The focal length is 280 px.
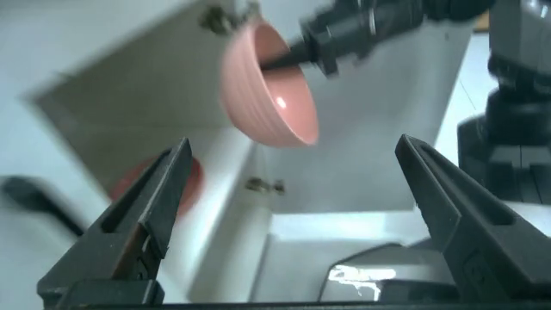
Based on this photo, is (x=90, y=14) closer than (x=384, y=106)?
Yes

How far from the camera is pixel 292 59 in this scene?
335 millimetres

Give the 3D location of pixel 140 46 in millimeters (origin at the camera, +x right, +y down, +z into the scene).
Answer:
(-260, -220, 553)

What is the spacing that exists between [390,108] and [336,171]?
0.643 ft

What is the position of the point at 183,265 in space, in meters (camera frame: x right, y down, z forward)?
(-0.126, 0.148, 0.397)

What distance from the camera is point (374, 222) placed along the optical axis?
925mm

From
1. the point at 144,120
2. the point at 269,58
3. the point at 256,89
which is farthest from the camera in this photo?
the point at 144,120

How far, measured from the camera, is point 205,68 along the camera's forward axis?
1.796 feet

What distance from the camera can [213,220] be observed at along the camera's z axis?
0.46 meters

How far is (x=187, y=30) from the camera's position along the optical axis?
0.50 metres

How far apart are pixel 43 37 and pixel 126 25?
7.4cm

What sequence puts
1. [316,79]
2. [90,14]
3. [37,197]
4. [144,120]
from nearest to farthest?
[37,197] < [90,14] < [316,79] < [144,120]

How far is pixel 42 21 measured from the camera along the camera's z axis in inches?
6.34

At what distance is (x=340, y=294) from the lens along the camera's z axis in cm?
74.6

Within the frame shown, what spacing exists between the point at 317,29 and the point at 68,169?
10.30 inches

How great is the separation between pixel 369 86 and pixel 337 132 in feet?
0.38

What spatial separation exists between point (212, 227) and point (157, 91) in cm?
34.2

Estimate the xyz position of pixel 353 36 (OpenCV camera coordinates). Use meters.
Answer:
(0.085, -0.131, 0.302)

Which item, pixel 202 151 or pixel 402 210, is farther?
pixel 402 210

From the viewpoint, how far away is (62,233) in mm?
172

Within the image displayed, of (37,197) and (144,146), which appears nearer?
(37,197)

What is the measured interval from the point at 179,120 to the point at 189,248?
33.8 cm

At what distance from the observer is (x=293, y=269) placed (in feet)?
2.68
